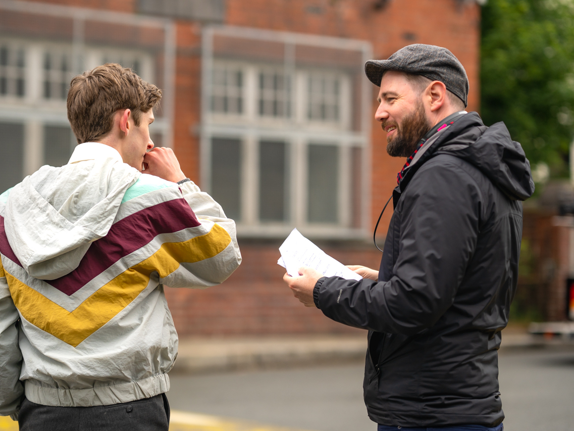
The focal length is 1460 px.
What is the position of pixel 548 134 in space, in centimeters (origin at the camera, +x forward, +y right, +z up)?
(3376, 604, 187)

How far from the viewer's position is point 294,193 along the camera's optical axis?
23.1 meters

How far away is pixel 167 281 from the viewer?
4.15m

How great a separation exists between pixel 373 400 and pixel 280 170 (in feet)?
61.2

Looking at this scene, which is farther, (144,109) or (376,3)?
(376,3)

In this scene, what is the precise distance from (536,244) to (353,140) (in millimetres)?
6876

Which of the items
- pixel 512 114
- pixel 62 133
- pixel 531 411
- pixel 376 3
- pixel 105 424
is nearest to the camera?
pixel 105 424

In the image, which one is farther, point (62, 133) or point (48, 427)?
point (62, 133)

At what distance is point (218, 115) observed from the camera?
22311 mm

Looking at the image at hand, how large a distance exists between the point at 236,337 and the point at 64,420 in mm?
18079

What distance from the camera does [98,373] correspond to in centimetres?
385

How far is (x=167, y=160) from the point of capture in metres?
4.51

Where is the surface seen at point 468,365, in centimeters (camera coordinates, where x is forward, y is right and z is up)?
(404, 50, -41)

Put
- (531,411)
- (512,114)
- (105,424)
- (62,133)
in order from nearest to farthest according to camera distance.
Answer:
(105,424) < (531,411) < (62,133) < (512,114)

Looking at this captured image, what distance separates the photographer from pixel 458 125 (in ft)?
13.7

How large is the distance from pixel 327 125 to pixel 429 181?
64.5 feet

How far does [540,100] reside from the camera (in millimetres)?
33103

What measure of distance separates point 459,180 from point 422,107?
534 mm

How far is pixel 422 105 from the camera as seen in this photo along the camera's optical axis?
4.41m

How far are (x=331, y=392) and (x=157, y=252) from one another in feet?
37.4

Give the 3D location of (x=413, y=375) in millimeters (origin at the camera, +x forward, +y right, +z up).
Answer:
(4081, 355, -446)

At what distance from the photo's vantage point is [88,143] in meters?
4.14

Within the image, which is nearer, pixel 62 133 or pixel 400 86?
pixel 400 86
